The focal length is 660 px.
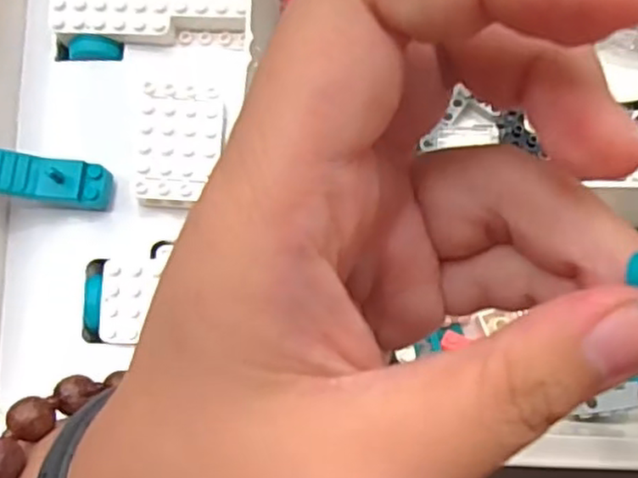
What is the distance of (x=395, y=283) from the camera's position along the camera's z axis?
124 mm

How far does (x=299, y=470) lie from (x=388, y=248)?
0.044m

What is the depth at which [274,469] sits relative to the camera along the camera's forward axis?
0.095 meters

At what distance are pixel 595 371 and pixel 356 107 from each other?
0.174ft

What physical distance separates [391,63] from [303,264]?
0.030 metres

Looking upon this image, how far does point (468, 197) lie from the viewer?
119 mm

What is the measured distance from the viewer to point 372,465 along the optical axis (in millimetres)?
92

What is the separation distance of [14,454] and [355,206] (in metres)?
0.097

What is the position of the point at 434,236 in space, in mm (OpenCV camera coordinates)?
(22, 0, 122)

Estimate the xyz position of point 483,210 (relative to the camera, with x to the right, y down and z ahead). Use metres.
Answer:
(0.030, -0.005, 0.119)

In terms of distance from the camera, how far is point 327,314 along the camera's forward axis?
9.9 centimetres

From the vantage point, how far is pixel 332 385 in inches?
3.89

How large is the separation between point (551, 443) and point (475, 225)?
13.2 cm

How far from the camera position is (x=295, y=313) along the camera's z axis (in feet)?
0.320

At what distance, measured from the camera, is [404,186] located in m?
0.121

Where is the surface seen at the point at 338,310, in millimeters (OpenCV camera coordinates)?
(3, 11, 99)

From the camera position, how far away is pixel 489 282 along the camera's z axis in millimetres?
125
